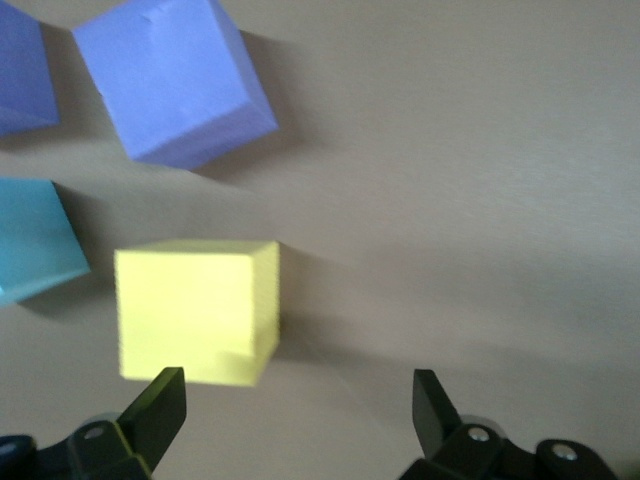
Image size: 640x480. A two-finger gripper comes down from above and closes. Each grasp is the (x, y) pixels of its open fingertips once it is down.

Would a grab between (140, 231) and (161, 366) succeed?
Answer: Yes

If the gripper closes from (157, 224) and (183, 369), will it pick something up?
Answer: Yes

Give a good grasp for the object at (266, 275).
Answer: [[185, 371], [197, 225]]

